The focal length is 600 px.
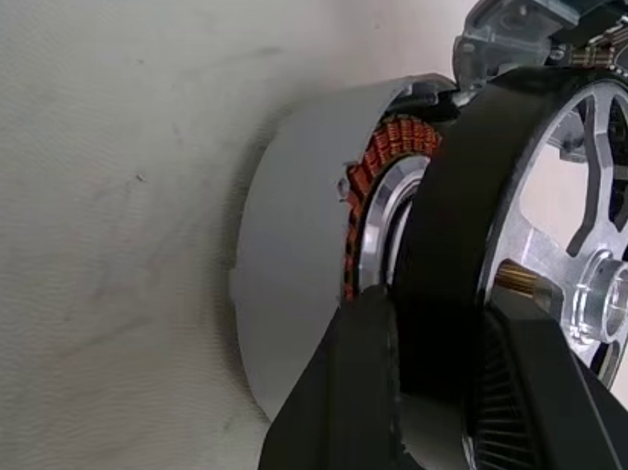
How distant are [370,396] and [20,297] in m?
0.053

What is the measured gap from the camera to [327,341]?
0.258 feet

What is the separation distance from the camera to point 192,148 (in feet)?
0.375

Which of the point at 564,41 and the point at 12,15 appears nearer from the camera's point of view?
the point at 12,15

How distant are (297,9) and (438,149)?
0.062m

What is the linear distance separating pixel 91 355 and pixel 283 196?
0.135 feet

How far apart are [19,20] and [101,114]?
17mm

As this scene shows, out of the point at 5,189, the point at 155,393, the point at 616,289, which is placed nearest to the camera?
the point at 5,189

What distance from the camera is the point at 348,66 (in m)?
0.157

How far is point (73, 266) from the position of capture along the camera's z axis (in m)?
0.095

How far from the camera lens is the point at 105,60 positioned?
0.329 ft

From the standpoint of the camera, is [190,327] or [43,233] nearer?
[43,233]

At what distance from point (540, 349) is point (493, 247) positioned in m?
0.018

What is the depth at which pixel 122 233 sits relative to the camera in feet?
0.335

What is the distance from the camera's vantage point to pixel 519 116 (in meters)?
0.094

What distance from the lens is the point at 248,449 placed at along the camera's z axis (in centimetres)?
12.5

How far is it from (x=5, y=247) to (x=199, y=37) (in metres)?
0.054

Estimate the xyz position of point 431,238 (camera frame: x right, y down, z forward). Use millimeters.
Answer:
(17, 0, 88)

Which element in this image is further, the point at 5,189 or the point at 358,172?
the point at 358,172

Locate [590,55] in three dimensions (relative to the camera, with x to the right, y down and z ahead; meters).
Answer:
(0.060, -0.039, 0.127)

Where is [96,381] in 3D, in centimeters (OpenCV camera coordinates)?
(-3.4, 2.3, 9.8)

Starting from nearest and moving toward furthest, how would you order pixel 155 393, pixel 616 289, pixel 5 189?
pixel 5 189 < pixel 155 393 < pixel 616 289

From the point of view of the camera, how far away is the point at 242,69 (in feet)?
0.412
